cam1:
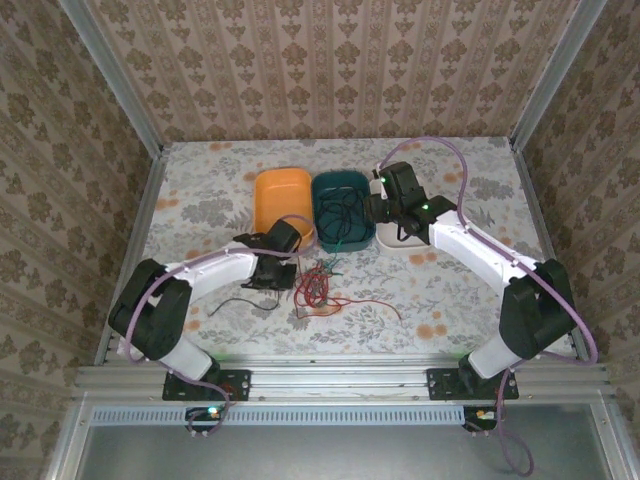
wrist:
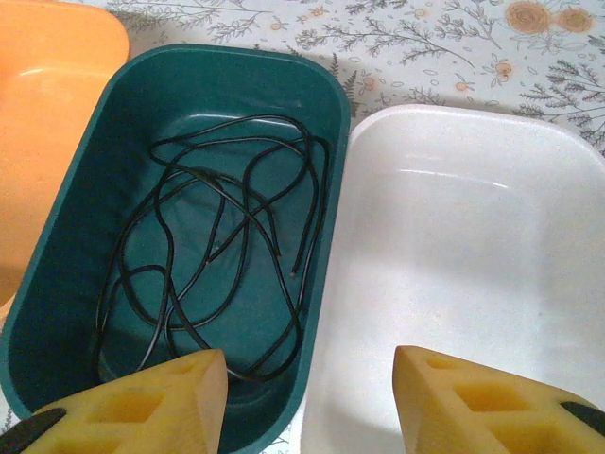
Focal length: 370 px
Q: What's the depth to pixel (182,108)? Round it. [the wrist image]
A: The range from the camera to pixel (182,108) is 29 centimetres.
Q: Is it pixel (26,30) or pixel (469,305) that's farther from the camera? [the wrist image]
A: Depth comparison of pixel (26,30) and pixel (469,305): the farther is pixel (26,30).
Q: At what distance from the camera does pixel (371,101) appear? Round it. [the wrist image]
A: Seen from the camera, pixel (371,101) lies at a depth of 31 centimetres.
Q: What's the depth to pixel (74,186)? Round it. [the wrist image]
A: Along the camera's viewing axis, pixel (74,186) is 22 centimetres out.
